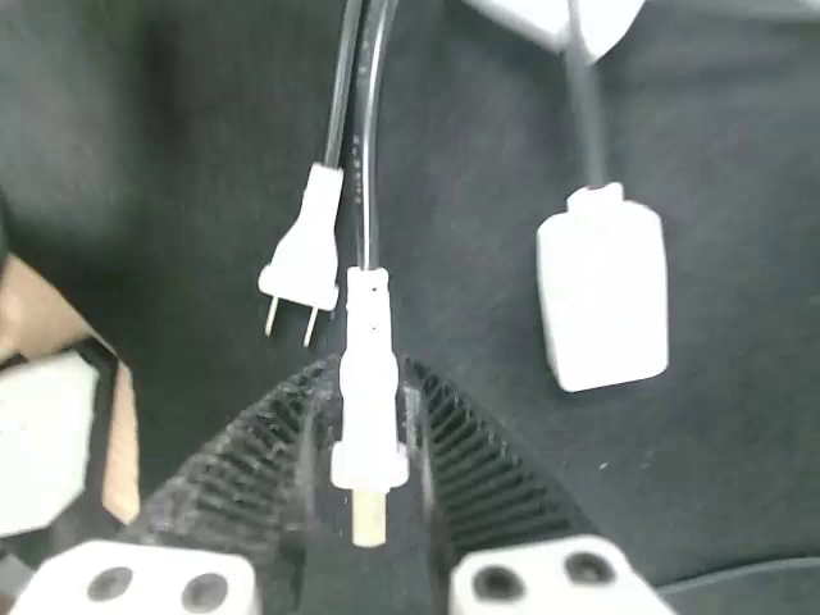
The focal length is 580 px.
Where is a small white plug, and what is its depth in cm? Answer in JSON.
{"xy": [300, 272], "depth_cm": 18.1}
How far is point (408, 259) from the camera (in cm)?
18.7
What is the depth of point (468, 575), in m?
0.074
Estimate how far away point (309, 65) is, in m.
0.175
